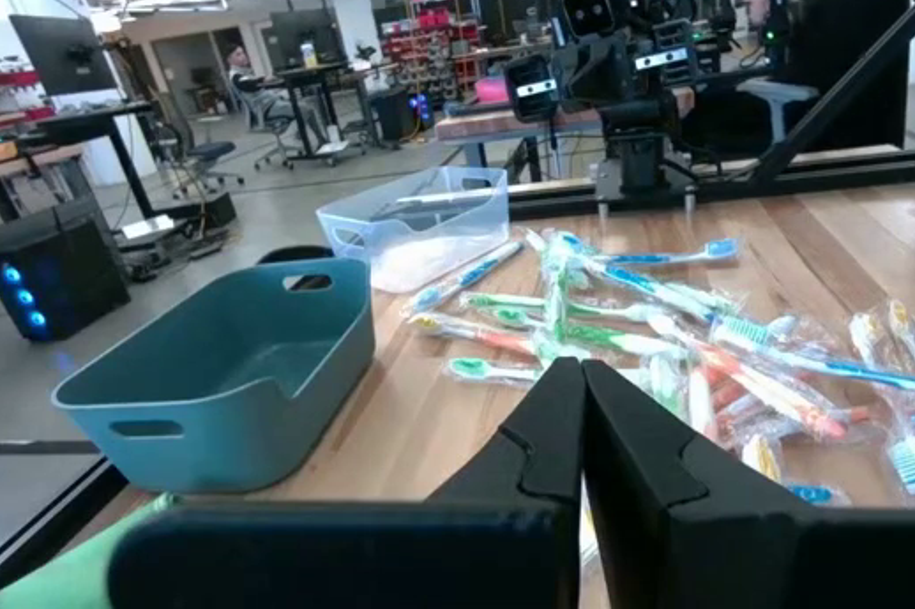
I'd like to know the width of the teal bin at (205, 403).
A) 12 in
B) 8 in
B) 8 in
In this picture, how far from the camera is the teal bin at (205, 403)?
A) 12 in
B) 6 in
A) 12 in
